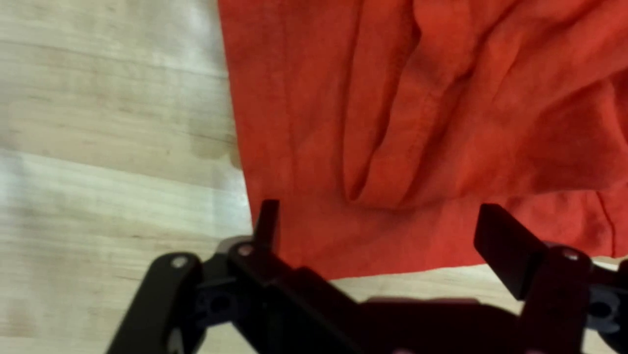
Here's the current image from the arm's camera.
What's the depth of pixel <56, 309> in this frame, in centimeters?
18.5cm.

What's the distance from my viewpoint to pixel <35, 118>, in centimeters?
14.7cm.

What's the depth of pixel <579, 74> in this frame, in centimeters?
14.5cm.

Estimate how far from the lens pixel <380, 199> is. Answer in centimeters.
16.9cm.

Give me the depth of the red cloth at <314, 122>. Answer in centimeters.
15.8cm.

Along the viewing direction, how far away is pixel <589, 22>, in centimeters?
13.7cm.

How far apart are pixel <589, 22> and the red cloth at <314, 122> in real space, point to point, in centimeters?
11.2cm.

